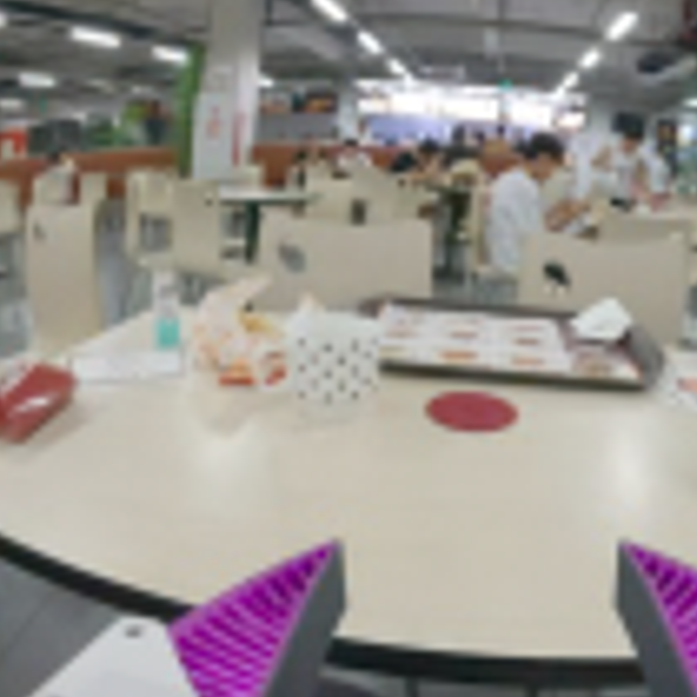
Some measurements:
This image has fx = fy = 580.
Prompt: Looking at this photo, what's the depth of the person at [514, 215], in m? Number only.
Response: 2.540

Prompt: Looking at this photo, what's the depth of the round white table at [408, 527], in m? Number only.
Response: 0.374

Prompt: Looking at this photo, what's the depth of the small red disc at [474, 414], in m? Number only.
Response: 0.541

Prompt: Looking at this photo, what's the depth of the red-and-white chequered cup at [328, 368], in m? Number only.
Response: 0.526

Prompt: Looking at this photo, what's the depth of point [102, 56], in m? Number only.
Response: 6.841

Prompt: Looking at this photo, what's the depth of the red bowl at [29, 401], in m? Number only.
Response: 0.475

